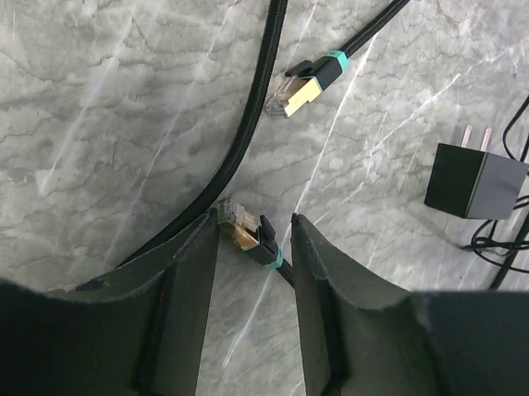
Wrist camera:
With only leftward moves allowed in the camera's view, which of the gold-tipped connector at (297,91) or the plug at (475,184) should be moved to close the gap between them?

the plug

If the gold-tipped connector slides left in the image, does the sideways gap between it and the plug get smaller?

no

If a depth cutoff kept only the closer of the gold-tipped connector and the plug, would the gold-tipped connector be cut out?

no

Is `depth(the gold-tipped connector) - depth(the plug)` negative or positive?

negative

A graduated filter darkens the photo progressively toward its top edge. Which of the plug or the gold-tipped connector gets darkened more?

the gold-tipped connector

